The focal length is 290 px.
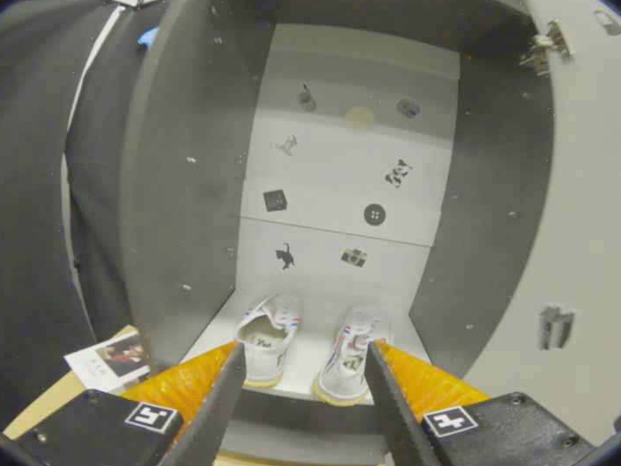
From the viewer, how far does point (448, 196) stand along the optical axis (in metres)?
0.454

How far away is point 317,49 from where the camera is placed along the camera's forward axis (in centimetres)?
44.1

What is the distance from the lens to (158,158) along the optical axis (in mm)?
211

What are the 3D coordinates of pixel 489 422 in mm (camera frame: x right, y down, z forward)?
(55, 64, 54)

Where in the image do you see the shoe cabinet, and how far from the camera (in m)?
(192,180), 0.291 m

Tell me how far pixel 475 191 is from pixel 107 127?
89.5 cm

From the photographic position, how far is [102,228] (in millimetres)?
661

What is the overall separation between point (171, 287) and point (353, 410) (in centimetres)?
42.4

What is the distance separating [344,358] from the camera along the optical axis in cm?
30.1

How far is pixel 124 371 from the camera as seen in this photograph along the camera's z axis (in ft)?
1.427

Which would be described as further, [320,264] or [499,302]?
[320,264]

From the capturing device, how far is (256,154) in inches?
19.24

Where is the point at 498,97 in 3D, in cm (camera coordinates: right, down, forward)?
(25.5, -21.4, 28.2)

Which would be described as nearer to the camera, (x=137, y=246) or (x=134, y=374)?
(x=137, y=246)

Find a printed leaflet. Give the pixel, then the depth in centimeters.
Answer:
(110,359), 45.3 centimeters

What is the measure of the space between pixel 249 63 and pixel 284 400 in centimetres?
67.3

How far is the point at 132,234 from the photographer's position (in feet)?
0.637

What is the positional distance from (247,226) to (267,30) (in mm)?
431

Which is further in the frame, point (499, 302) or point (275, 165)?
point (275, 165)
